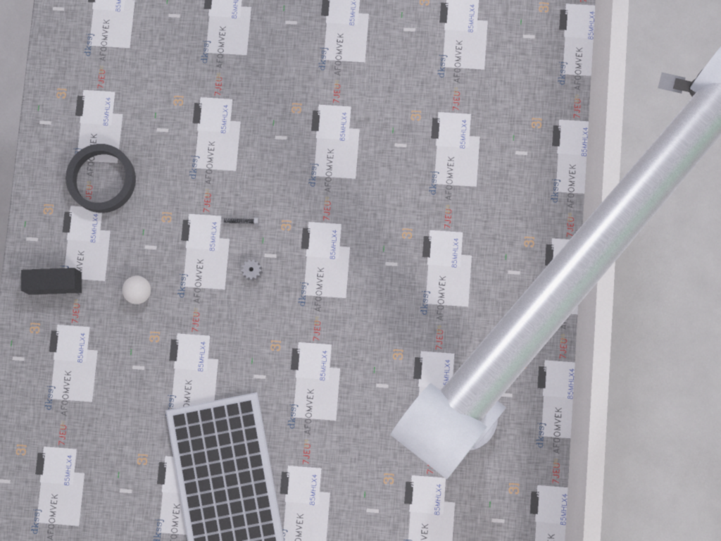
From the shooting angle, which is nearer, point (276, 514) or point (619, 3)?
point (619, 3)

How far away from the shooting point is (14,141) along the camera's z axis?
281.4cm

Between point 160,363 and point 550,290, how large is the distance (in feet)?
2.498

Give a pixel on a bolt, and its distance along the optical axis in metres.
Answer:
[243,220], 2.121 metres

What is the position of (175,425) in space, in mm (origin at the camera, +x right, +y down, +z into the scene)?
(-257, 215, 2072)

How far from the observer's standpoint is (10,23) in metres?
2.851

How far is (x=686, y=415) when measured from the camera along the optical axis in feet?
8.747

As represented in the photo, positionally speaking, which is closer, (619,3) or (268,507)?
(619,3)

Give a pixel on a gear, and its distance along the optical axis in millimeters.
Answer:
(254, 272), 2098 millimeters

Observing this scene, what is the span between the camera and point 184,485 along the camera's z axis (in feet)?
6.762

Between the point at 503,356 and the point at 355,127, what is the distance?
0.728 meters

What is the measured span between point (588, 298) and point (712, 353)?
2.711 feet

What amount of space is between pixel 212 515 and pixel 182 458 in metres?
0.090

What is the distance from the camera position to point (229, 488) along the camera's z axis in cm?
205.7

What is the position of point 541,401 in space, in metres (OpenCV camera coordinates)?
(0.250, 0.181, 2.067)

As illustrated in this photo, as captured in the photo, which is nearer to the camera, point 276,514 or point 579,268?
point 579,268

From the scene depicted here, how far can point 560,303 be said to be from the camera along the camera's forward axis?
151.9 cm

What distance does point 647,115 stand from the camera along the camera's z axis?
275.7 cm

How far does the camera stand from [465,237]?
2.110 meters
